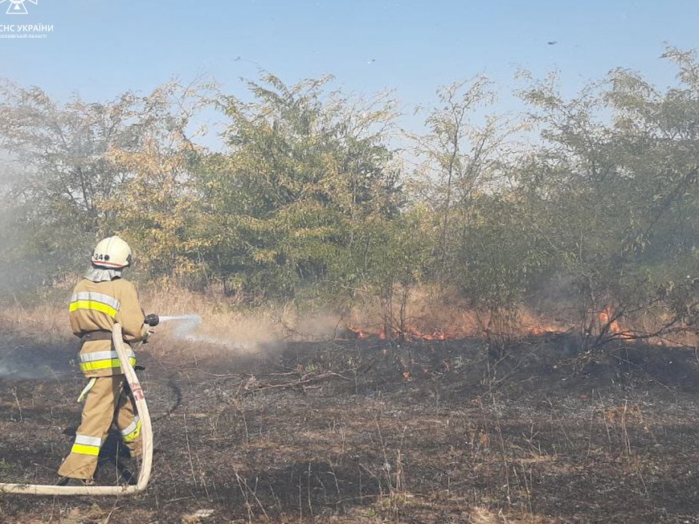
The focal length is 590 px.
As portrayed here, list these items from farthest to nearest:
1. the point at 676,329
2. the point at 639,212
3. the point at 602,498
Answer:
the point at 639,212 → the point at 676,329 → the point at 602,498

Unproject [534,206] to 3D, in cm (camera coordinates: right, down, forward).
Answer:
(304, -92, 956)

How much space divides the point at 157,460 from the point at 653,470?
4.37 meters

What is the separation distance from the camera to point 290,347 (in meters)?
9.96

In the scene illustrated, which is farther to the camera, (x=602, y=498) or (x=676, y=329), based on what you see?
(x=676, y=329)

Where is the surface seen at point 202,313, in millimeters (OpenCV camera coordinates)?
(-3015, 1051, 12124)

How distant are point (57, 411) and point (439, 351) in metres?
5.34

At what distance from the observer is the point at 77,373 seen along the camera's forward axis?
8.91 m

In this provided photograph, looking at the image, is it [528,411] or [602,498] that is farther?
[528,411]

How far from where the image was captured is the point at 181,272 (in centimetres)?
1321

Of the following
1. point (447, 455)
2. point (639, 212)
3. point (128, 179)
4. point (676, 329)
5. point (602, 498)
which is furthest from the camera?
point (128, 179)

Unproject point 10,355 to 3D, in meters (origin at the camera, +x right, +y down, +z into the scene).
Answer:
(-5.79, 1.60, 10.14)

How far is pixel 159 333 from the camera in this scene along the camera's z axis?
33.8 feet

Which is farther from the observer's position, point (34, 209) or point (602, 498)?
point (34, 209)

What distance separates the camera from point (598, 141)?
13.2 meters

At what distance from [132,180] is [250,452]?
10049 millimetres

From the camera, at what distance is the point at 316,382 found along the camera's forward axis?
8.32 meters

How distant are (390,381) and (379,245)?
3561mm

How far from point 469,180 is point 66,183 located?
10.2m

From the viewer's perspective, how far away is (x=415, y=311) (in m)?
10.6

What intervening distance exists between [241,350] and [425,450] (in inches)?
204

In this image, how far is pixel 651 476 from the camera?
4.84 m

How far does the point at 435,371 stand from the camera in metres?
8.48
